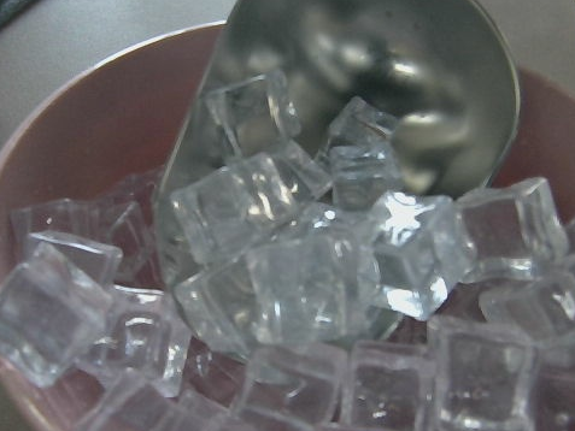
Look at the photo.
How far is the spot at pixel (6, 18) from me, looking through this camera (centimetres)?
36.9 cm
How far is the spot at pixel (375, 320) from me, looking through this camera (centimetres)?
15.4 cm
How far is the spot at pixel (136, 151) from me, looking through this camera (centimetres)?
21.9 cm
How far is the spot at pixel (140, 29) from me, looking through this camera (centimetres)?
38.1 cm
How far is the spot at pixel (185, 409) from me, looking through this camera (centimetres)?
13.7 cm
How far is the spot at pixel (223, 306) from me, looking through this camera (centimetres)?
15.5 cm
